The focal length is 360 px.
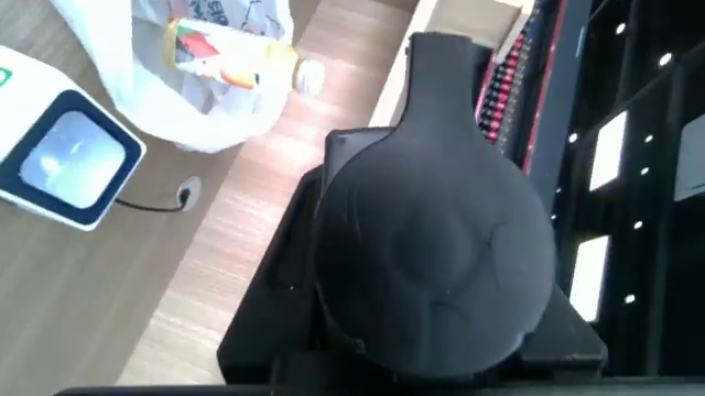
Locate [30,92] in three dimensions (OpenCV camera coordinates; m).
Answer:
(-0.200, -0.066, 0.222)

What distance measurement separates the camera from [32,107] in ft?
0.720

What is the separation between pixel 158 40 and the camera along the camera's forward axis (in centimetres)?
31.3

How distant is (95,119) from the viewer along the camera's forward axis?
265mm

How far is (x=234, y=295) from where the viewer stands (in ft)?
1.688

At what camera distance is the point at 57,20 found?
23.9cm

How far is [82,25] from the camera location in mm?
237

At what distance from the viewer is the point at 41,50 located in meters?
0.234

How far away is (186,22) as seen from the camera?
33.3 centimetres

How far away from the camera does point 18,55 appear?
0.221 m
